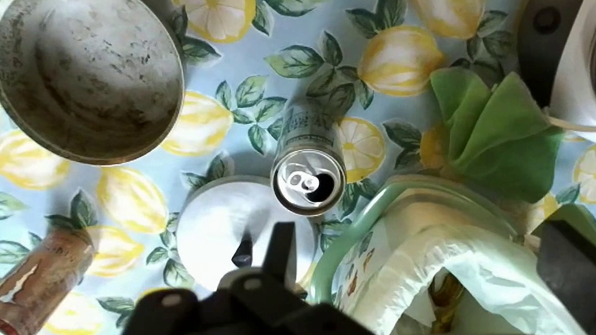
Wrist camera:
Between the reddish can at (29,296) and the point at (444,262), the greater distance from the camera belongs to the reddish can at (29,296).
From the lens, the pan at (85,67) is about 45.5 centimetres away.
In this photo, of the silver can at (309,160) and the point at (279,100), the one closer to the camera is the silver can at (309,160).
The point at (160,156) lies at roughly 49.1 centimetres from the camera.
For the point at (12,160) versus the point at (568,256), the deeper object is the point at (12,160).
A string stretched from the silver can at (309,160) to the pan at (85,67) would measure 26.3 centimetres.
